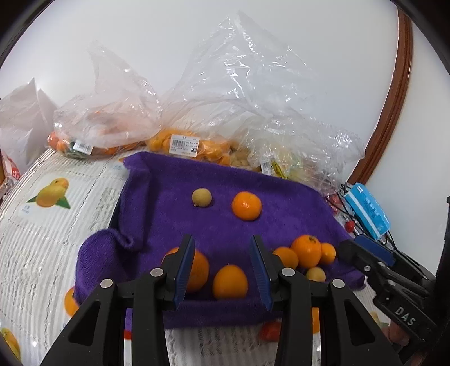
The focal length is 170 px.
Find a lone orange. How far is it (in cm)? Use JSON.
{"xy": [247, 205], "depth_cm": 22.5}
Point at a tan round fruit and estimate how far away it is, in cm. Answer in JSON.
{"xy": [202, 197], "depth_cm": 22.3}
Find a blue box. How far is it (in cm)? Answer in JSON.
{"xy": [368, 211], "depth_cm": 31.6}
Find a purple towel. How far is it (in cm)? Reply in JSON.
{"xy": [281, 185], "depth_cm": 30.6}
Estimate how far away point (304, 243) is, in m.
0.187
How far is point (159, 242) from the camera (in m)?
0.171
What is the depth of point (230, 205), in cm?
25.5
